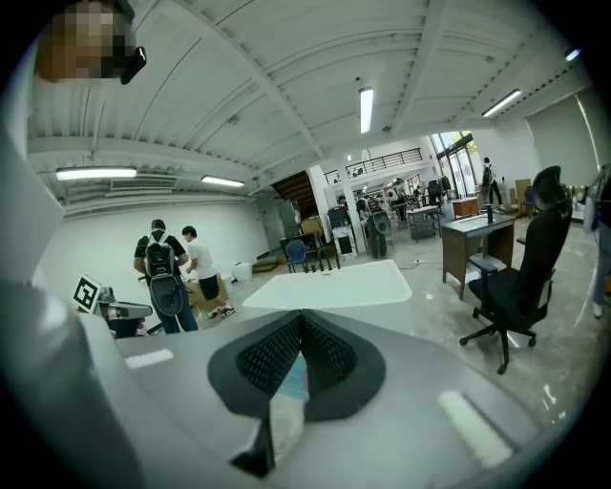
How far is pixel <251, 290> from where the picture was taken? Roughly 3.22 m
How far is pixel <249, 134> from where the picture was taken? Roughly 2.11 m
How far is pixel <334, 123> from where the picture was taken? Roughly 2.38 m
How far is pixel <211, 189> from where the picture was taken? Roughly 3.74 m
How far is pixel <366, 300> from where the picture was taken? Roughly 0.94 m
